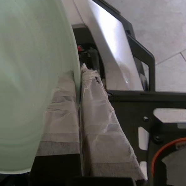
### What distance is point x=131, y=66 from the camera at? No need to be exact. Don't use digits.
fifty-eight centimetres

### Compared with point x=165, y=54, is point x=131, y=82 closer to the camera? Answer yes or no.
yes

### distance camera point x=152, y=83
No need to be exact. Don't use digits.
sixty-two centimetres

### Measure the straight-line distance from point x=172, y=31 to point x=131, y=66. No need to be exact. Don't use digits.
twenty-six centimetres

